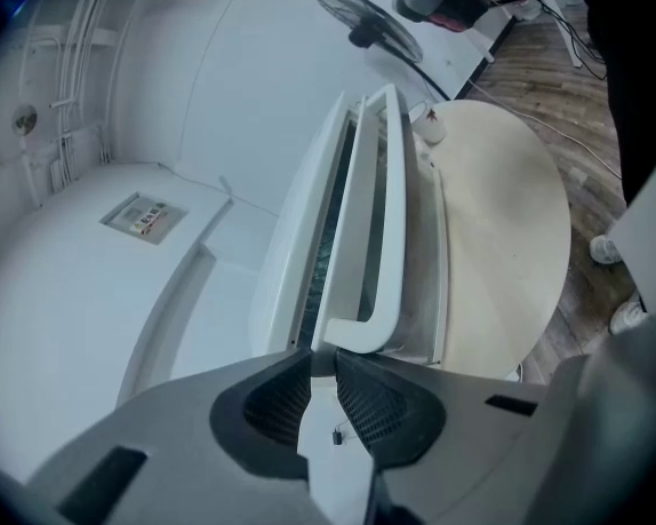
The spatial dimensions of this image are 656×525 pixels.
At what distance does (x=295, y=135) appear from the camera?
122.2 cm

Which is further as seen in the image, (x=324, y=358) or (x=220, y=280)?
(x=220, y=280)

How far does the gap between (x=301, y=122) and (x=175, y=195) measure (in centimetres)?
122.4

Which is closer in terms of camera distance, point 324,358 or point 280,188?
point 324,358

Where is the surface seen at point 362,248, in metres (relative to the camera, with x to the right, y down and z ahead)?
(0.027, -0.011, 0.133)

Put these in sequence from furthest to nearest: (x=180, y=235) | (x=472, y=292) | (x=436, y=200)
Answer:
(x=180, y=235) → (x=436, y=200) → (x=472, y=292)

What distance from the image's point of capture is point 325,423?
25.89 inches

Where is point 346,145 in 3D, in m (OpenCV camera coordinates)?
(0.025, -0.147, 0.193)

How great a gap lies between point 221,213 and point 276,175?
0.595 m

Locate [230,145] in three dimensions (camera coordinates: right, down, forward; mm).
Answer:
(-837, -1019, 1202)

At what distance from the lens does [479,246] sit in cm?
23.2

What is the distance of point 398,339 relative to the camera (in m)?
0.088

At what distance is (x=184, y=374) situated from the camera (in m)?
0.605

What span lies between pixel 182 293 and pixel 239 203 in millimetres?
1031

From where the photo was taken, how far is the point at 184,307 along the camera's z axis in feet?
2.679

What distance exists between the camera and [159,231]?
874 millimetres

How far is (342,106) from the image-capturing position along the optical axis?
0.678 ft

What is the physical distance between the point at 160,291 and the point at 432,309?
111.8 centimetres

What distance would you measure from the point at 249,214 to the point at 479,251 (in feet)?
5.483

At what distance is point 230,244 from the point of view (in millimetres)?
1204

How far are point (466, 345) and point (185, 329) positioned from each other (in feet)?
3.779

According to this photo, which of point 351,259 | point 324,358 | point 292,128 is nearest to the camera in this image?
point 324,358

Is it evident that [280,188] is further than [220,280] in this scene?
Yes
